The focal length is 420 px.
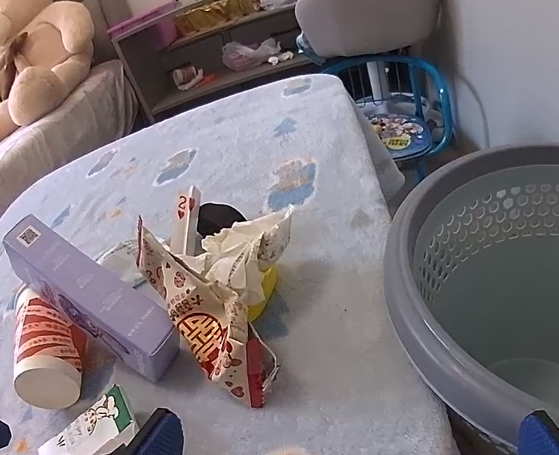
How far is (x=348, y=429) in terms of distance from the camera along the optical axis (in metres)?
0.191

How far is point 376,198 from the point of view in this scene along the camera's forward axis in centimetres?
34.0

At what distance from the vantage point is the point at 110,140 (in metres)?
1.449

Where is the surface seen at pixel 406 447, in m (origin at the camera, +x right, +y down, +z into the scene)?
(0.059, 0.104, 0.173)

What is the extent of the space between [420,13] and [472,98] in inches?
10.02

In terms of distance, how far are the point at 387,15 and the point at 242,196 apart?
2.479 feet

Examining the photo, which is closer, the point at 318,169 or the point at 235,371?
the point at 235,371

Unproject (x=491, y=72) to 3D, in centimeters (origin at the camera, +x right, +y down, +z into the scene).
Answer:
(42.3, -34.2, 76.0)

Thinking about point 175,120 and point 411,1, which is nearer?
point 175,120

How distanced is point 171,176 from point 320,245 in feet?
0.894

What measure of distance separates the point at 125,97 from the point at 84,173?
3.511 feet

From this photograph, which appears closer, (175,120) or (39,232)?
(39,232)

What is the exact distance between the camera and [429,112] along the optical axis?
3.820 ft

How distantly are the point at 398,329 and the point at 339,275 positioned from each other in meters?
0.081

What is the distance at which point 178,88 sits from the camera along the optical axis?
154.8 centimetres

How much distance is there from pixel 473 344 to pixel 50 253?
385mm

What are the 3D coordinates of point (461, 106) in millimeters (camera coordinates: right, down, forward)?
(476, -345, 1035)

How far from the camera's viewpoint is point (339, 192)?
36.1 centimetres

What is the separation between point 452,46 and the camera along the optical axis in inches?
38.01

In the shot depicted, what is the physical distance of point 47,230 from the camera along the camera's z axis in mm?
270

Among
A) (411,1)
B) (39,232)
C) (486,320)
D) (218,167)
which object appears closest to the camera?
(39,232)

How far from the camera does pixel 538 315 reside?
1.186 feet

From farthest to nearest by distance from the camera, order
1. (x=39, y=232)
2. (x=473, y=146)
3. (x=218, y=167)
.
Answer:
(x=473, y=146)
(x=218, y=167)
(x=39, y=232)
